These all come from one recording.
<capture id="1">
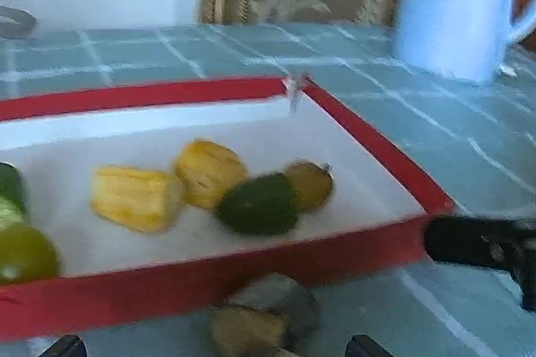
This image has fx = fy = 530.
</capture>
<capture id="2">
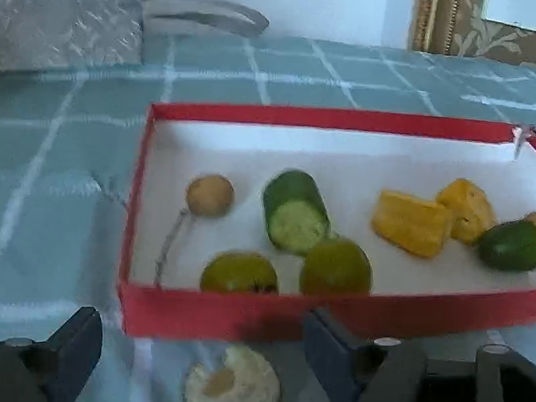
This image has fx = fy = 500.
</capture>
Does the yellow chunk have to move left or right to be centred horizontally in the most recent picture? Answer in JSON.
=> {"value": "left"}
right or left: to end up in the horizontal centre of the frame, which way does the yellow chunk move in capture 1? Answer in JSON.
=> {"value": "right"}
